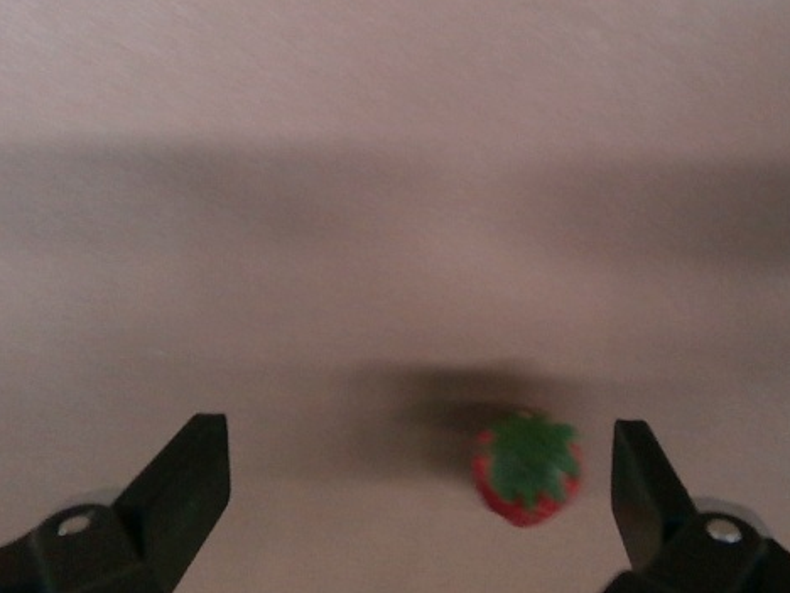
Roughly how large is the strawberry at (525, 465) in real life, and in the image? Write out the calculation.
Physical span ≈ 3.1 cm
Edges: (518, 411), (534, 525)
Span in the image = √((534 - 518)² + (525 - 411)²) = 115 px
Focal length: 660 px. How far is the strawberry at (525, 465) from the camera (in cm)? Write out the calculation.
Depth = focal length · physical span / span in the image = 660 · 3.1 / 115 = 17.8 cm
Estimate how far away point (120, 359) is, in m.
0.198
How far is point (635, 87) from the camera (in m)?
0.185
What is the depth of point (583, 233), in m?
0.192
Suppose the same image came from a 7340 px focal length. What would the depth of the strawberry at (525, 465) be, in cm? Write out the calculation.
Depth = focal length · physical span / span in the image = 7340 · 3.1 / 115 = 197.9 cm
